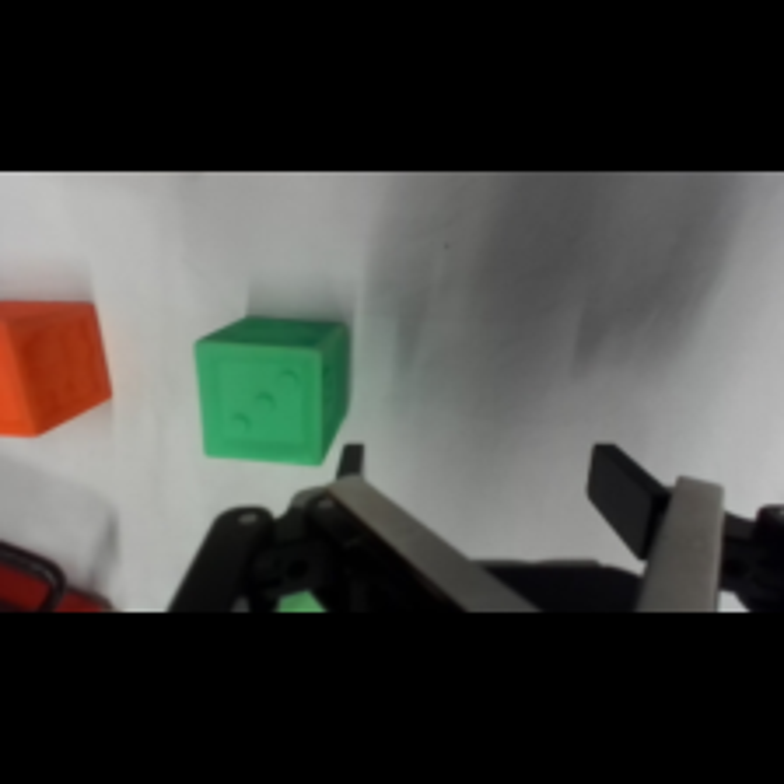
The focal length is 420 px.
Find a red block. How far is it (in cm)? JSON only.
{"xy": [54, 362], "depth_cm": 20.4}
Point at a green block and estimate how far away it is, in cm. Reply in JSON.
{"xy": [271, 390], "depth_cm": 17.7}
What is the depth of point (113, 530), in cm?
27.3
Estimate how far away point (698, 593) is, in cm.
7.3
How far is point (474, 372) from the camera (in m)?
0.22
